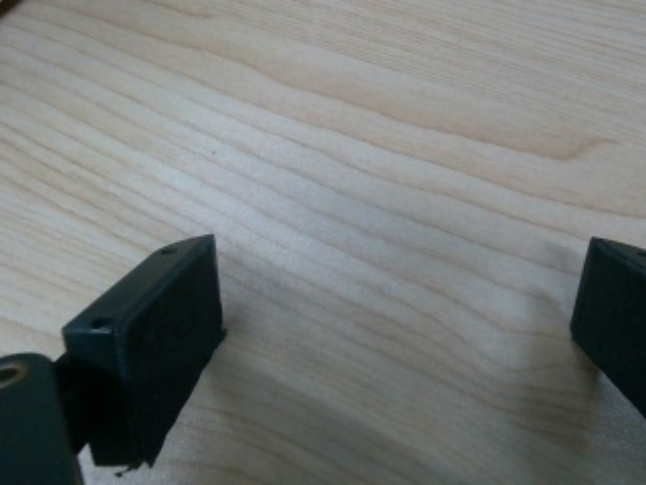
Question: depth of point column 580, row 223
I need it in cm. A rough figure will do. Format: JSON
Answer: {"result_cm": 11}

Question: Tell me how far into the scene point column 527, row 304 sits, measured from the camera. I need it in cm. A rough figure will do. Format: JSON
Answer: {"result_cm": 10}

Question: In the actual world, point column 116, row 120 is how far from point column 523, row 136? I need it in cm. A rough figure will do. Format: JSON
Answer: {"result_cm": 12}

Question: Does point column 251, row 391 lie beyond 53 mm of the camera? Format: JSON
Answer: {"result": true}

